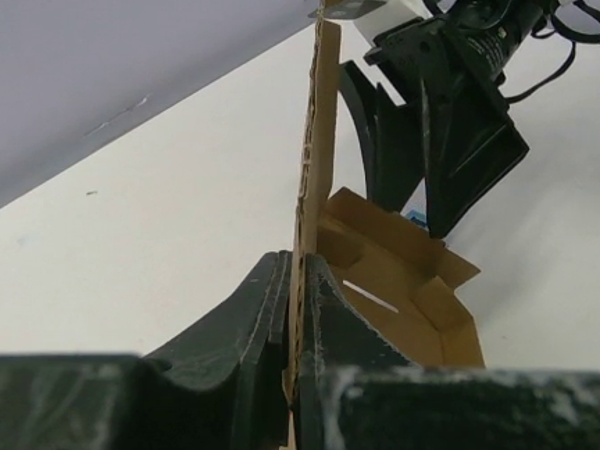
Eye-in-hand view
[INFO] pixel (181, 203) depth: 0.563 metres
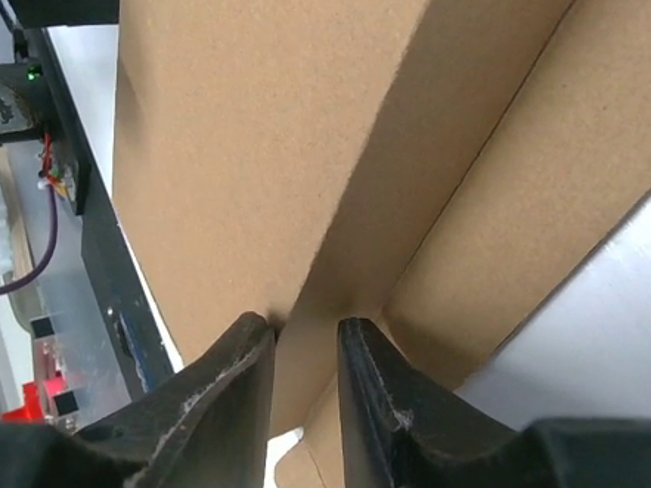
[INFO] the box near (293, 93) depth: 0.118 metres
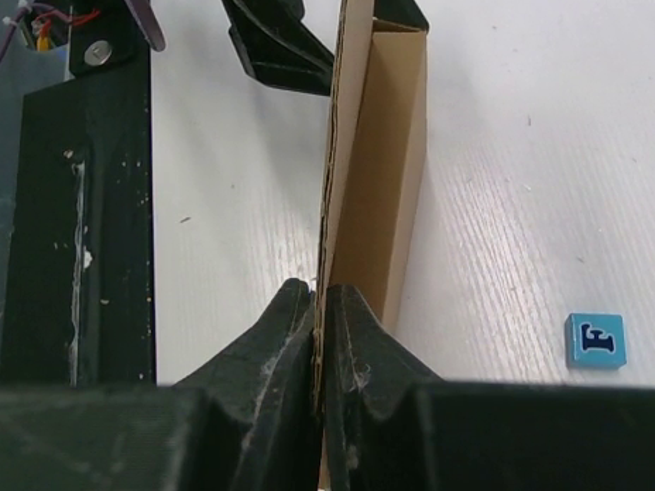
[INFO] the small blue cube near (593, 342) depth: 0.321 metres
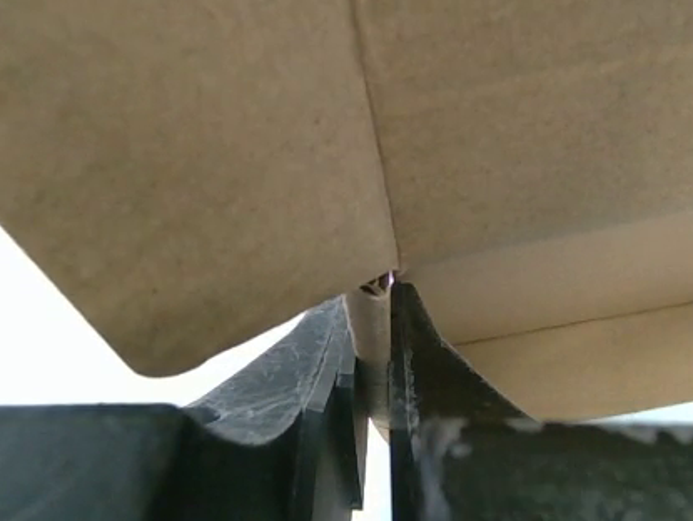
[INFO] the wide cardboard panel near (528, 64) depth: 0.076 metres
